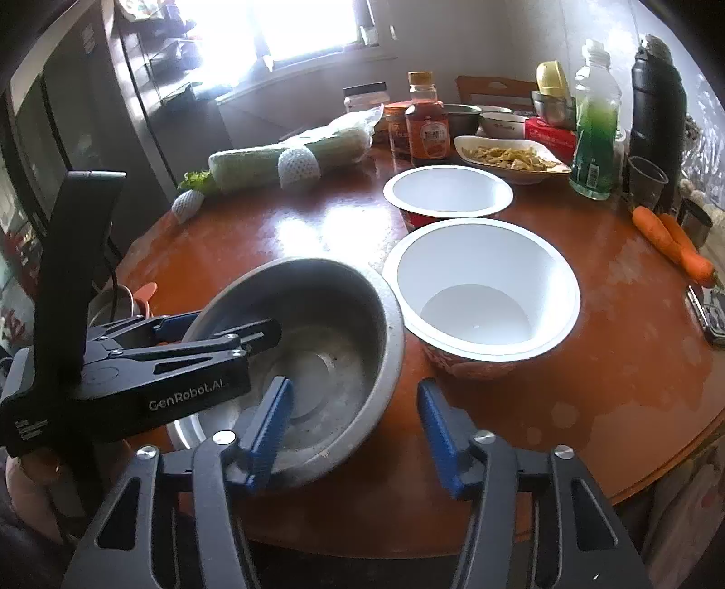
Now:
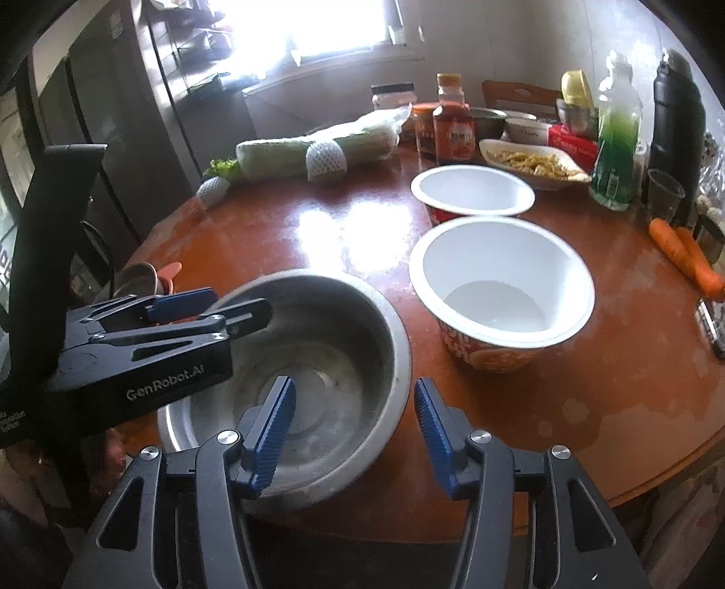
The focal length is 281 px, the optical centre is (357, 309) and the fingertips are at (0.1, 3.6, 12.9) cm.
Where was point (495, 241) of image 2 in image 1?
[474, 243]
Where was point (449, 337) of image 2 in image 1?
[428, 350]
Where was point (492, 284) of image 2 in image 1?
[473, 287]
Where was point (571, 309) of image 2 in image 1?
[555, 315]
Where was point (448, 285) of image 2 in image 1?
[425, 293]
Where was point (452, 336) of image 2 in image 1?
[431, 350]
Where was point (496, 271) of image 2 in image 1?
[476, 273]
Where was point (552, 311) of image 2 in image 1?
[536, 314]
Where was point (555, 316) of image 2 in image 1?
[539, 320]
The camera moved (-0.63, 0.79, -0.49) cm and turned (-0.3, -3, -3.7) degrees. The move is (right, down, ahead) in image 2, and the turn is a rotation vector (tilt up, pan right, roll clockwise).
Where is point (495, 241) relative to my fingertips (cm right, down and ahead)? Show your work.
Same point in image 1: (474, 243)
Lens distortion: too large to triangulate
Depth by eye ≈ 17.1 cm
Right of the camera ≈ 9.5 cm
Down from the camera ≈ -4.7 cm
Offset = (right, down, depth) - fingertips = (9.5, -4.7, 17.1) - (0.1, 3.6, 12.9) = (9.4, -8.3, 4.2) cm
Between the fingers? no
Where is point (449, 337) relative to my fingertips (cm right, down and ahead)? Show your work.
Same point in image 1: (428, 350)
Lens distortion: small
With the camera's turn undone = (428, 350) rotated by (0.3, 3, 3.7) degrees = (441, 354)
Shift in y = 354 - 337 = 17 px
Pixels from centre = 354 - 309 = 45 px
Depth = (focal length * move down - pixels from centre * move ahead) / shift = (281 * 0.79 - 45 * (-0.49)) / 17 = (221.99 - (-22.05)) / 17 = 244.04 / 17 = 14.4 cm
Right of the camera ≈ 4.9 cm
Down from the camera ≈ 1.5 cm
Offset = (right, down, depth) - fingertips = (4.9, 1.5, 14.4) - (0.1, 3.6, 12.9) = (4.8, -2.1, 1.5) cm
Between the fingers? no
